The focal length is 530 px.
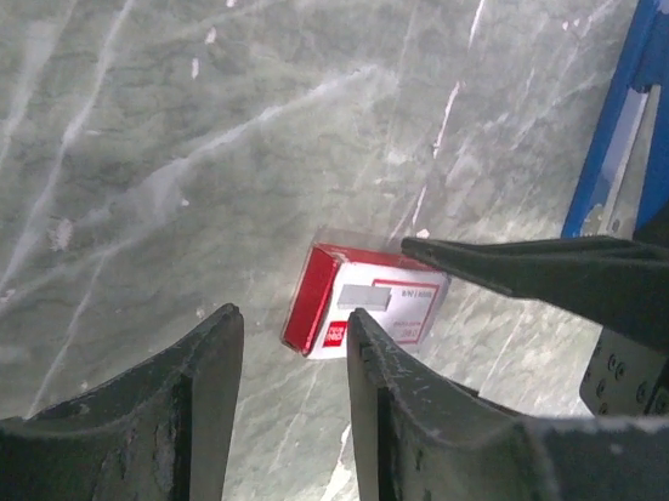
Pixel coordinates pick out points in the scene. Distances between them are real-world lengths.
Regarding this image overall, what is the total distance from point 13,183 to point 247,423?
11.8 centimetres

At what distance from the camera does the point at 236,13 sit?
134 millimetres

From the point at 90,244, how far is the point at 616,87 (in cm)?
29.4

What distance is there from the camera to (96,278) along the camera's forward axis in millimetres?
133

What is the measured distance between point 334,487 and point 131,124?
19.7cm

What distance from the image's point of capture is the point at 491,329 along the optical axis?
308mm

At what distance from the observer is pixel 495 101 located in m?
0.229

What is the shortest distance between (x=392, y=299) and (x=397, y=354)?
9.5 centimetres

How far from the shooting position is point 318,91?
162 millimetres

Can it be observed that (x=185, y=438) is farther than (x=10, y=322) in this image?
No

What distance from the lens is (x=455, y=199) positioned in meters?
0.234

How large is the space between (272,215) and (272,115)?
0.102ft

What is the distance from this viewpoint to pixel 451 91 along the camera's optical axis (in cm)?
20.5

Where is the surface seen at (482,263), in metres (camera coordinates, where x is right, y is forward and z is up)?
(0.047, 0.170, -0.004)

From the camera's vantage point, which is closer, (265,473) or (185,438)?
(185,438)

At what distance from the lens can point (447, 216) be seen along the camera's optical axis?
0.235m

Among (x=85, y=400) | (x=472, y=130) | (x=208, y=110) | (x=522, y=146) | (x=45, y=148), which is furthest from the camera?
(x=522, y=146)

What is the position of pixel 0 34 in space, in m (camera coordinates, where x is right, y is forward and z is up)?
(-0.067, 0.102, 0.043)

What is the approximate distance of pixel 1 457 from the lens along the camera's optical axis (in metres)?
0.041

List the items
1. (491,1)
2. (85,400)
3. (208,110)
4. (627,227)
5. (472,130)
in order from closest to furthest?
(85,400) → (208,110) → (491,1) → (472,130) → (627,227)

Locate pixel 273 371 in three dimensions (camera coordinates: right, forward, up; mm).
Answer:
(-23, 192, -45)

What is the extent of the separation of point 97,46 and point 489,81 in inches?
6.31

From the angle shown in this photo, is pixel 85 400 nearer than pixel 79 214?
Yes
